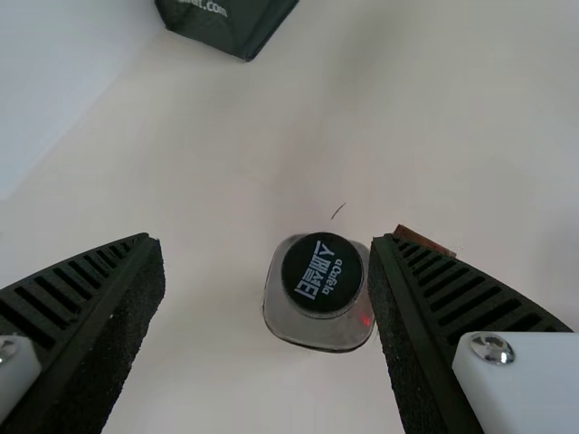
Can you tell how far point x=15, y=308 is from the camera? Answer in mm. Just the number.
79
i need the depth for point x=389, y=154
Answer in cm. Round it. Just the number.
37
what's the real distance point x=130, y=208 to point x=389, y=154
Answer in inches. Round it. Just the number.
11
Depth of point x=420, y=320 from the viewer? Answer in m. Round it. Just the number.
0.08
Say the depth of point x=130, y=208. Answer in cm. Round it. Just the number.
37
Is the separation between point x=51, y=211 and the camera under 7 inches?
Nope
